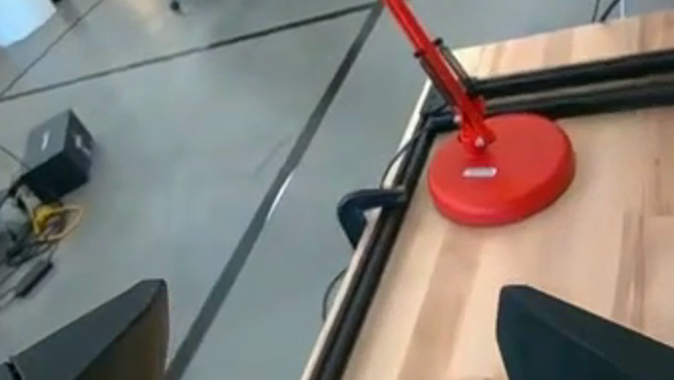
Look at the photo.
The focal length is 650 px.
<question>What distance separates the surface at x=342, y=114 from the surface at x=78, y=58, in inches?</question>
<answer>Roughly 113.0 inches.</answer>
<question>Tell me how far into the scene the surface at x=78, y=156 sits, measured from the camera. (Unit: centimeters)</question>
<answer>Roughly 312.5 centimeters.</answer>
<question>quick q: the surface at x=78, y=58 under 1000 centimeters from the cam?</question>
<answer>Yep.</answer>
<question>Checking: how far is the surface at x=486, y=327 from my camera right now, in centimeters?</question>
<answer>Roughly 56.4 centimeters.</answer>
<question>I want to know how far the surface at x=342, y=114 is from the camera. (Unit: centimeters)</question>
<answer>Roughly 260.1 centimeters.</answer>
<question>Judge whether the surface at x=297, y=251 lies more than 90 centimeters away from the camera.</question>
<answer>Yep.</answer>
